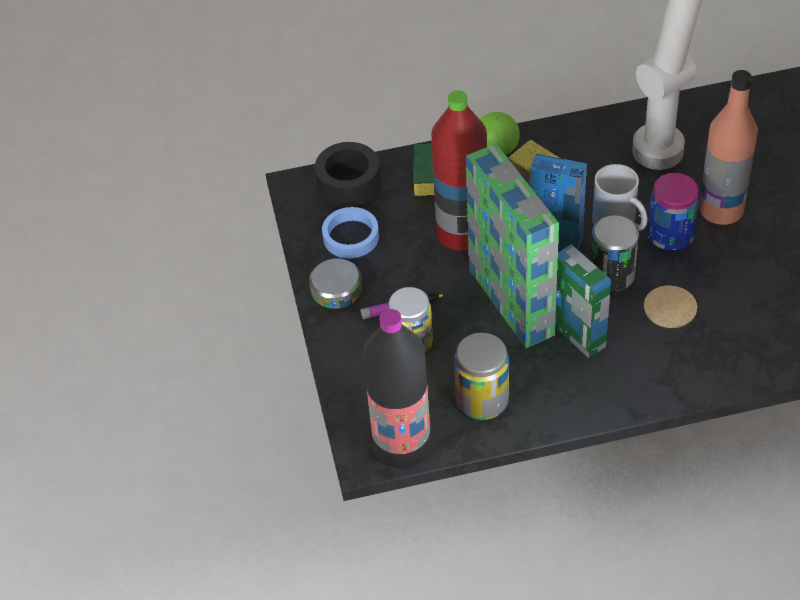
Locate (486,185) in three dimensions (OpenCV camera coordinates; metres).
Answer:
(0.130, -0.173, 2.367)

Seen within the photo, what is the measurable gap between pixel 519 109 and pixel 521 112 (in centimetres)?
1.1

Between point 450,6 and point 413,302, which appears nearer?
point 413,302

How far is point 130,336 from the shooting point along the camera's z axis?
133.48 inches

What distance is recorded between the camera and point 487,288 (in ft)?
8.394

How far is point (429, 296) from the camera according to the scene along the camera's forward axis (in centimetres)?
255.8

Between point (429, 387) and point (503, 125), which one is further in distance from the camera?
point (503, 125)

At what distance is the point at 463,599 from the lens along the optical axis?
9.670 ft

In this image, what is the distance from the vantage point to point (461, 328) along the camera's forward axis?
2532 millimetres

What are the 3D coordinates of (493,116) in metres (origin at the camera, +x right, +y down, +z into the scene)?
(0.163, -0.319, 2.731)

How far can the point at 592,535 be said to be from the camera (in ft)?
9.906

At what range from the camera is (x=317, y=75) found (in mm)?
3882

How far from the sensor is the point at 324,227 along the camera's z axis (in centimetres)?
265.4

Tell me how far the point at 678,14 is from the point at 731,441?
1022 mm

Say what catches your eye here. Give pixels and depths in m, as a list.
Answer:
- bottle (729,156): 2.518 m
- box (582,301): 2.397 m

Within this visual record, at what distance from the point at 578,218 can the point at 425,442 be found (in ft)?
1.552

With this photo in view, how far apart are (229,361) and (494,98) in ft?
3.189

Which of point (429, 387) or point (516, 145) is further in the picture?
point (516, 145)
